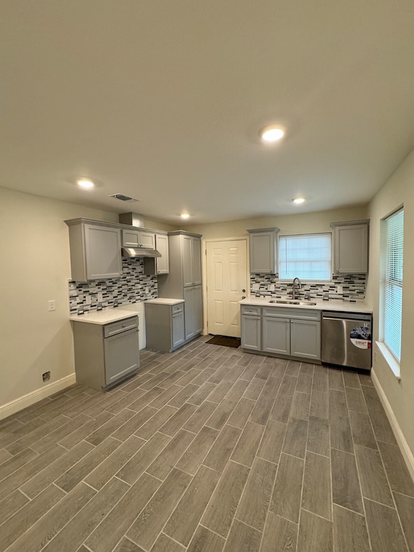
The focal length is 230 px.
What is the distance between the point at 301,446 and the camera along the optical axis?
1.99 m

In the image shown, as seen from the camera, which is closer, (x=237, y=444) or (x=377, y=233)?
(x=237, y=444)

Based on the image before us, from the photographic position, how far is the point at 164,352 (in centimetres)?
422

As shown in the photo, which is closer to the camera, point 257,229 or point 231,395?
point 231,395

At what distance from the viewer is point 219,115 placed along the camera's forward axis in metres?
1.38

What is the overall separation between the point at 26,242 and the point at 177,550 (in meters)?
3.11

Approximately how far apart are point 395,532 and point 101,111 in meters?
3.00

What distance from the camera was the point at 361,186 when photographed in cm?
271

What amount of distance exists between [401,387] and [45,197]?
14.2ft

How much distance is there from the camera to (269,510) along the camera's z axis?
58.7 inches

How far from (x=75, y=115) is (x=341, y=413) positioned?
341cm

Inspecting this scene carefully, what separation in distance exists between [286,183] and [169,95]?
1745 millimetres

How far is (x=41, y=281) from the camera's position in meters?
2.88

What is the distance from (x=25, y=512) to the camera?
1.53 m

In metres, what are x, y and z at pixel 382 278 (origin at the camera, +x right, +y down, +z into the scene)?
(2.12, 0.03, 2.73)

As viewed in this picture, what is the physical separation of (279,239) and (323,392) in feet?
8.76

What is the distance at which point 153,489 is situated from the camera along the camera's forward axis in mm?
1649

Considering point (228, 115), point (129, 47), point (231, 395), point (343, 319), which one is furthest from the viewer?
point (343, 319)

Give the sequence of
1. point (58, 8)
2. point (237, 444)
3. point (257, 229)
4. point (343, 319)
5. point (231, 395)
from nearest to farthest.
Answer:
point (58, 8)
point (237, 444)
point (231, 395)
point (343, 319)
point (257, 229)

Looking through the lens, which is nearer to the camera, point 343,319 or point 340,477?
point 340,477

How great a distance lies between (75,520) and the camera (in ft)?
4.79

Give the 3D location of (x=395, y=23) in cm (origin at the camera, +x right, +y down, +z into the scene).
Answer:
(71, -96, 85)

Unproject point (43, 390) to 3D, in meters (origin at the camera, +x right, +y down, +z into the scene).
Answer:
(-2.02, 1.42, 2.87)
